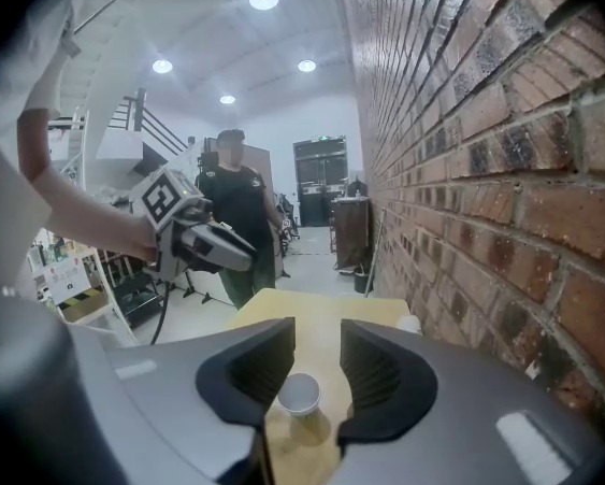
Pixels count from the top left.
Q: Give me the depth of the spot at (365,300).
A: 0.57 m
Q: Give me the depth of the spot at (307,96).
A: 4.25 m
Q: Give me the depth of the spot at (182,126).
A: 3.32 m
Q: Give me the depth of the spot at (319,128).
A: 4.60 m
